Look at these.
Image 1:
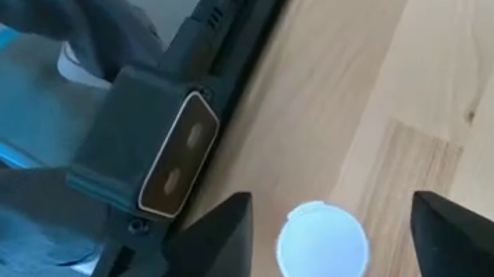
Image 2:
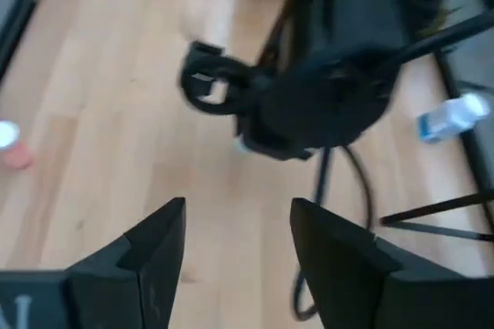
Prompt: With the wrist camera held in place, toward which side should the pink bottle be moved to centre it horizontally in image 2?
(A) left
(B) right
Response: B

